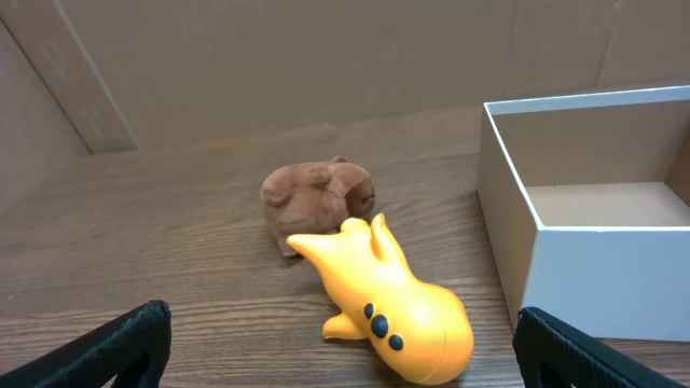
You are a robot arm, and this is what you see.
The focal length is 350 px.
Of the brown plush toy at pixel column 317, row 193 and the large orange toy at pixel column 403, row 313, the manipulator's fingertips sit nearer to the large orange toy.
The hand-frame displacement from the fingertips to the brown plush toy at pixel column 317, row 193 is 0.026 m to the left, 0.070 m down and 0.223 m forward.
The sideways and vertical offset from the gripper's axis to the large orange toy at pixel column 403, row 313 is 0.034 m to the right and 0.079 m down.
